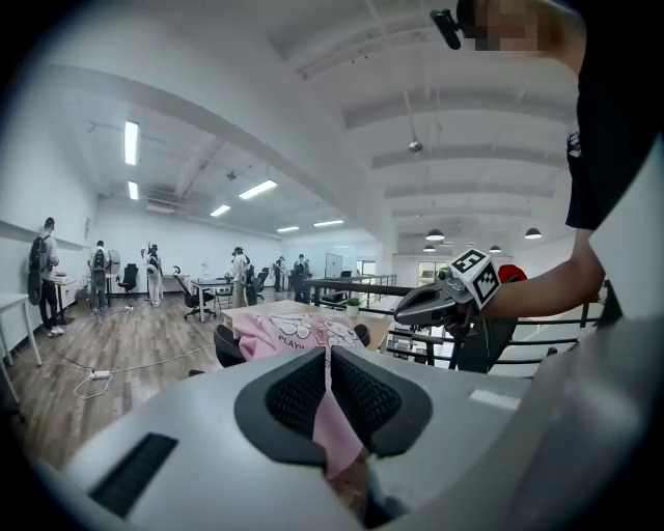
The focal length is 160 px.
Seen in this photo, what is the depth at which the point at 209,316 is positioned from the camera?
2864 millimetres

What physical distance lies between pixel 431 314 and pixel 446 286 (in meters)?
0.066

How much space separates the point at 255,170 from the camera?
3054 mm

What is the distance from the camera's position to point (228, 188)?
11.747 feet

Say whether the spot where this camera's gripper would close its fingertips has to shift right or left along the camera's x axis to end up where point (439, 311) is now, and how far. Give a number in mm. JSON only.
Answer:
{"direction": "right", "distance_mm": 168}

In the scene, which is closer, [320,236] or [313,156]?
[313,156]

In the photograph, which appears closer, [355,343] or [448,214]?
[355,343]

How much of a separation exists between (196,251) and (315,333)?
6198 mm

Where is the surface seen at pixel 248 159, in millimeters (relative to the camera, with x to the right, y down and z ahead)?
(-1717, -2247, 2666)

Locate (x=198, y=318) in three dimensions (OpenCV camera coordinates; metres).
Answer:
(-2.795, 1.098, 2.648)

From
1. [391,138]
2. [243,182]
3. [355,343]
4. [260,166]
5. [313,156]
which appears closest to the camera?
[355,343]

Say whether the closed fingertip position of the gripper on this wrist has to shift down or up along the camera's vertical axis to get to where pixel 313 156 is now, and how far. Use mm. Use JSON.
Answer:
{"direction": "up", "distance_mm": 1363}

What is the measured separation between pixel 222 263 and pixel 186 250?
1.351 m

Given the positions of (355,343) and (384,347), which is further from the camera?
(384,347)

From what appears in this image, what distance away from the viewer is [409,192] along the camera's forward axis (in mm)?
3784

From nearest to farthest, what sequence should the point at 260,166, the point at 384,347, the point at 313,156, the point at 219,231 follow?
the point at 384,347 < the point at 313,156 < the point at 260,166 < the point at 219,231

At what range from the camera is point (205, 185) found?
3260mm

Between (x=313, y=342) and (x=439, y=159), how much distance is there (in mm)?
3852

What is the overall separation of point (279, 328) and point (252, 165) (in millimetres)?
3903

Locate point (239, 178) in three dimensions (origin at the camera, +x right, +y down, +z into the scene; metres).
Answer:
(-2.272, -2.182, 3.259)

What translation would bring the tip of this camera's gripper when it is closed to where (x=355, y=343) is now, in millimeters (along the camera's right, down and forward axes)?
(27, 58, 103)

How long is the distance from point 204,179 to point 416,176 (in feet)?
17.141

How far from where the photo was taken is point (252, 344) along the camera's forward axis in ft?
0.524

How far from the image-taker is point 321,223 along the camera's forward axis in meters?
5.273

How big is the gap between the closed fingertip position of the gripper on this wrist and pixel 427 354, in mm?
1307

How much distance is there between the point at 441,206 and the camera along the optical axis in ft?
13.632

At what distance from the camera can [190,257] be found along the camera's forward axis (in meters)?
4.187
